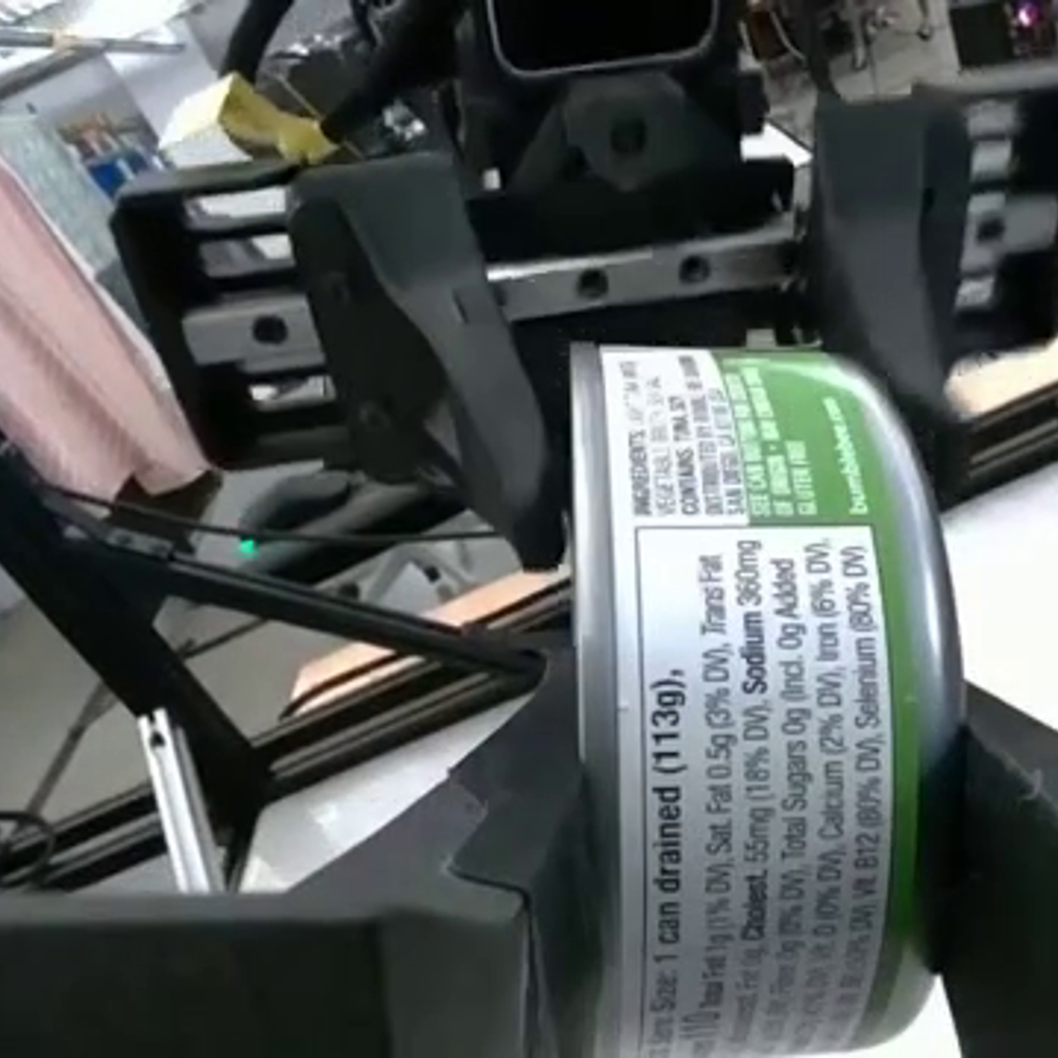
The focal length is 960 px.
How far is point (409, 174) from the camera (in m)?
0.16
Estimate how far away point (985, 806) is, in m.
0.08
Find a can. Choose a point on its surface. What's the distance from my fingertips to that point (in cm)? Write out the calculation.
Where the fingertips would meet: pixel (759, 697), depth ≈ 10.9 cm
Can: pixel (765, 636), depth ≈ 8.6 cm
Ahead = object depth − fingertip depth = 8.6 − 10.9 = -2.3 cm
Right of the fingertips ≈ -0.2 cm
Down from the fingertips ≈ -0.9 cm
Total distance = √(ahead² + right² + down²) = √((-2.3)² + (-0.2)² + (-0.9)²) = 2.5 cm
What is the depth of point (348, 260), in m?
0.16
